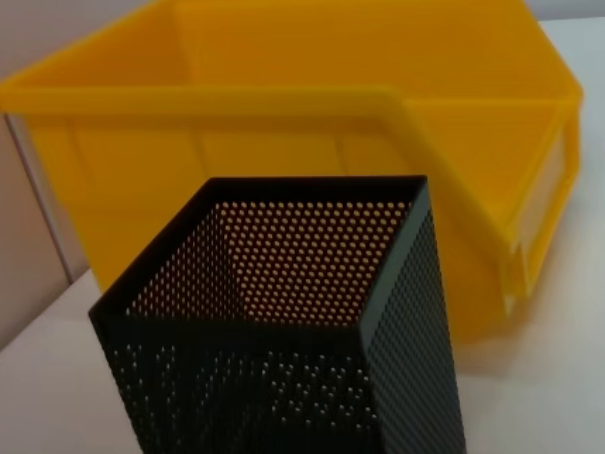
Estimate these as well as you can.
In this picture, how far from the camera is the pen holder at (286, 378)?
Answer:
8.1 inches
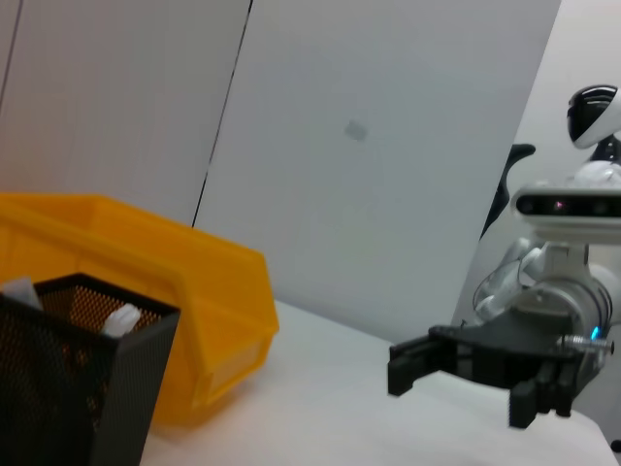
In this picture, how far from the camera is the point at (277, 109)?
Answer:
32.9 inches
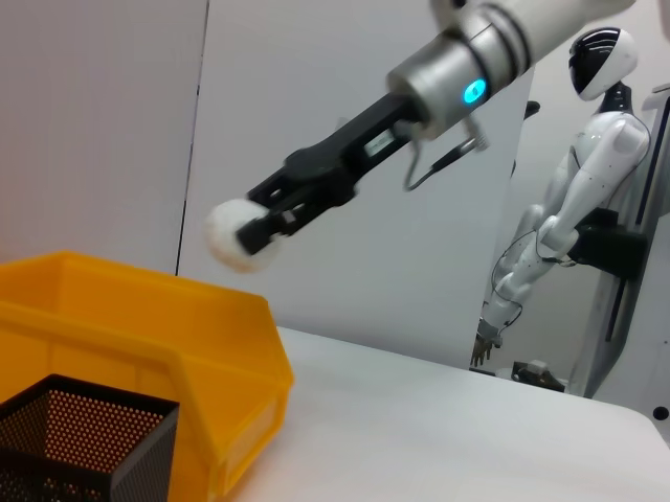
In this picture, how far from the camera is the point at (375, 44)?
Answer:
29.8 inches
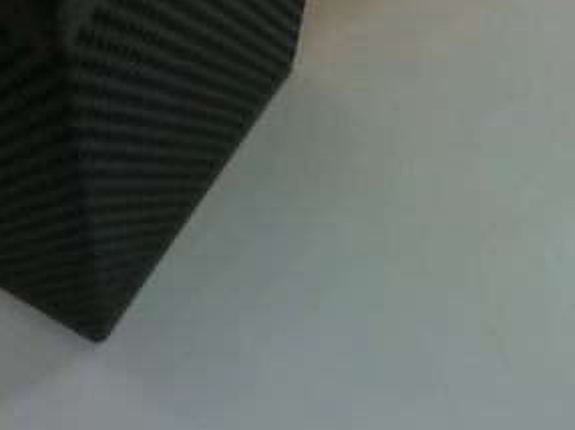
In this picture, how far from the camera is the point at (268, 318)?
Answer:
9.0 inches
